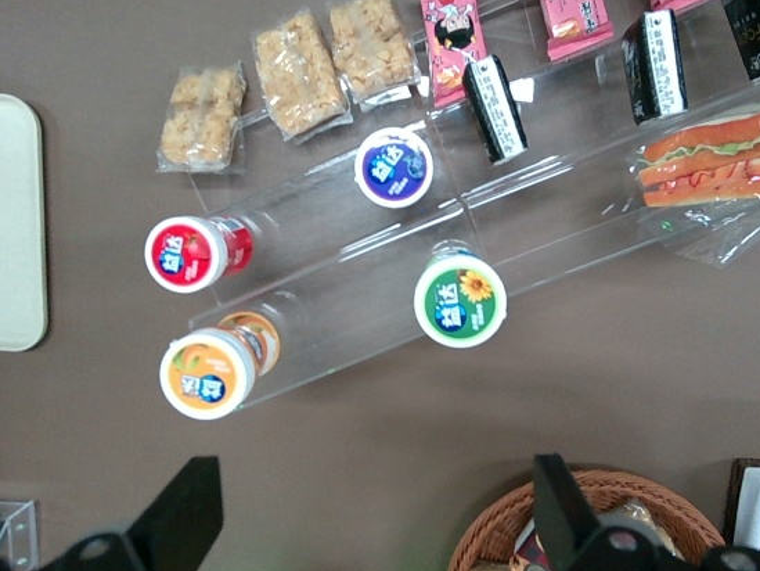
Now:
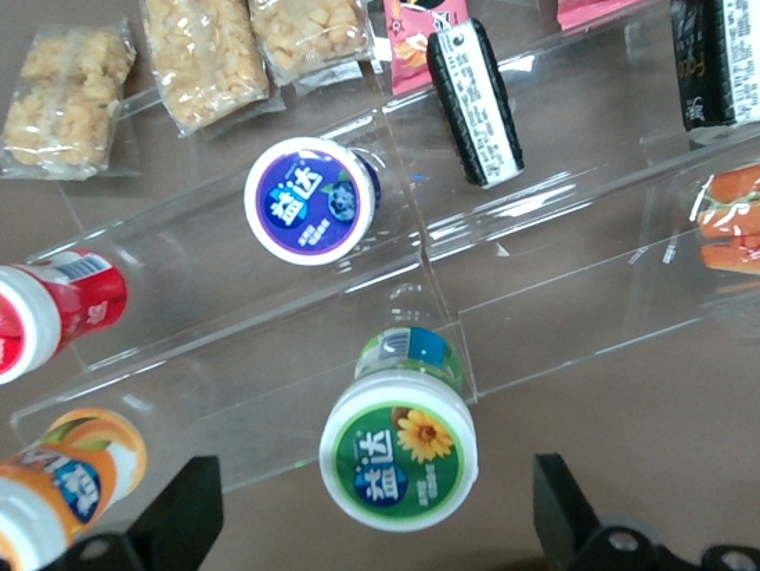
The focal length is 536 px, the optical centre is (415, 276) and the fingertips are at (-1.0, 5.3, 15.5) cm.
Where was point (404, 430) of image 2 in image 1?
[464, 283]
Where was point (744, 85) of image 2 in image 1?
[664, 91]
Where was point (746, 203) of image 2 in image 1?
[664, 160]
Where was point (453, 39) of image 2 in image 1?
[481, 67]
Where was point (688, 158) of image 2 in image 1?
[632, 137]
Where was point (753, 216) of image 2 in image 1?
[668, 168]
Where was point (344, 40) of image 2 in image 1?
[400, 71]
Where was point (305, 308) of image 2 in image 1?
[387, 241]
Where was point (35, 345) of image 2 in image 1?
[216, 265]
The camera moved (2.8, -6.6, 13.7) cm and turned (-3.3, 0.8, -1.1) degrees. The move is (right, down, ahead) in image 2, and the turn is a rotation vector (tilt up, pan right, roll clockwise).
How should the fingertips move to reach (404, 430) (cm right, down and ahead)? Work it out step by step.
In image 1: (464, 283)
Lens distortion: small
With the camera's turn undone = (464, 283) rotated by (3.3, -0.8, 1.1) degrees = (457, 253)
Parallax in y = 253 − 430 = -177 px
Pixels from centre = 253 − 276 = -23 px
Depth = (focal length × move down − pixels from centre × move ahead) / parallax = (536 × (-6.6) − (-23) × 13.7) / (-177) = (-3537.6 − (-315.1)) / (-177) = -3222.5 / (-177) = 18.2 cm
Right of the camera = (x − centre x) × depth / focal length = (404 − 415) × 18.2 / 536 = -0.4 cm
Down from the camera = (y − centre y) × depth / focal length = (430 − 276) × 18.2 / 536 = 5.2 cm
Offset = (right, down, depth) − fingertips = (-0.4, 5.2, 18.2) − (-1.0, 5.3, 15.5) = (0.6, -0.1, 2.7) cm
Between the fingers? no
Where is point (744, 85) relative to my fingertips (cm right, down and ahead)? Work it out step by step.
In image 1: (664, 91)
Lens distortion: small
With the camera's turn undone = (664, 91) rotated by (3.3, -0.8, 1.1) degrees = (664, 62)
Parallax in x = 664 − 744 = -80 px
Pixels from centre = 664 − 415 = 249 px
Depth = (focal length × move right − pixels from centre × move ahead) / parallax = (536 × 2.8 − 249 × 13.7) / (-80) = (1500.8 − 3411.3) / (-80) = -1910.5 / (-80) = 23.9 cm
Right of the camera ≈ 14.8 cm
Down from the camera ≈ -8.7 cm
Offset = (right, down, depth) − fingertips = (14.8, -8.7, 23.9) − (-1.0, 5.3, 15.5) = (15.8, -14.0, 8.4) cm
Between the fingers? no
